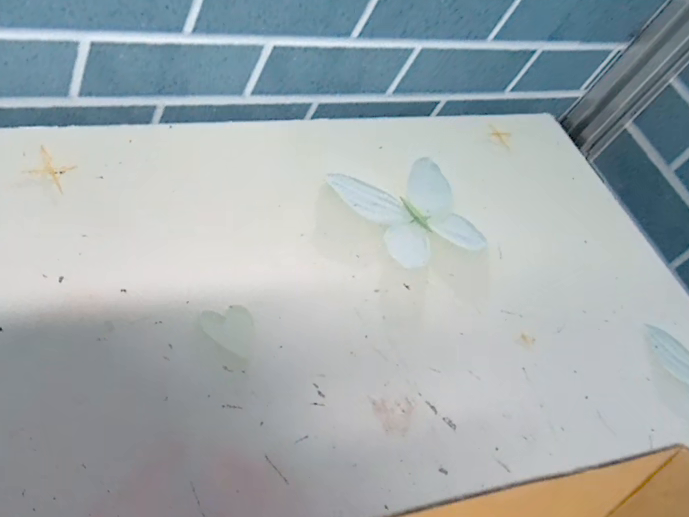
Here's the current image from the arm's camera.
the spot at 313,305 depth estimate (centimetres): 42
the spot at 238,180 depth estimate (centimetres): 46
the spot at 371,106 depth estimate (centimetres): 59
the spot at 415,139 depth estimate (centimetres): 59
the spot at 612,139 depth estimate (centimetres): 75
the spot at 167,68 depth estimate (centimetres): 45
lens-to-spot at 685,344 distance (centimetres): 59
